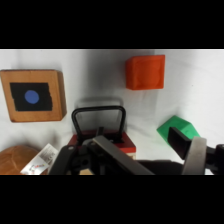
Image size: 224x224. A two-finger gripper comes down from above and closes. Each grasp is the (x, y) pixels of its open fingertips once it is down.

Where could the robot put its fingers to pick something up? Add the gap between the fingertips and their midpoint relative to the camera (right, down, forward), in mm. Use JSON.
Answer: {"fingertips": [[97, 100], [99, 114]], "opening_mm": 30, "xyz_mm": [-30, -13, 260]}

